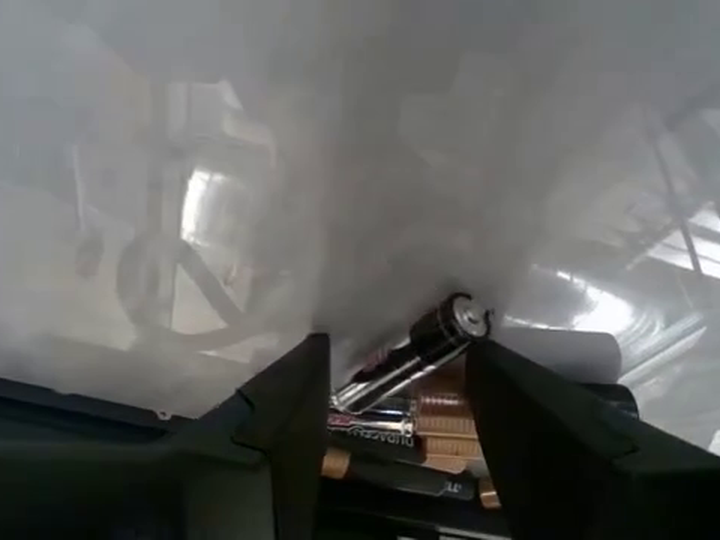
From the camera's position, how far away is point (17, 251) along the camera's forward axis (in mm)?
93

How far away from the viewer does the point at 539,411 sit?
0.235 ft

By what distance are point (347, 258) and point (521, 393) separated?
3.7cm

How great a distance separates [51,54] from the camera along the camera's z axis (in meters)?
0.062

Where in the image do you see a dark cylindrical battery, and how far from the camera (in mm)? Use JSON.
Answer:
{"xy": [437, 333], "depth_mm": 97}

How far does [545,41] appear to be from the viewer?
5.8cm

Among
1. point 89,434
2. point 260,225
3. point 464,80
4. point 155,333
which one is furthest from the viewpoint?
point 89,434

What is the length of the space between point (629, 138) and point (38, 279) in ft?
0.366

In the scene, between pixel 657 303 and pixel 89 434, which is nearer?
pixel 657 303

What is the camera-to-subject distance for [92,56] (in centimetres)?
6.2

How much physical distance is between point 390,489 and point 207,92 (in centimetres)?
13.3

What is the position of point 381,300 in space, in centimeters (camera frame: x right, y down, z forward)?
(0.4, 0.6, 9.9)

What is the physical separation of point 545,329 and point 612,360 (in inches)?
0.85

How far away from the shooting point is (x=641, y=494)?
0.167 feet

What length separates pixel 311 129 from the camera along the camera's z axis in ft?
0.226

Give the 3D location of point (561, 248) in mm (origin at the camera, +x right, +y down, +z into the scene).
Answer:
(34, -4, 84)

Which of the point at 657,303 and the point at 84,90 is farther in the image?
the point at 657,303

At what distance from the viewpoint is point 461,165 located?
7.2 centimetres
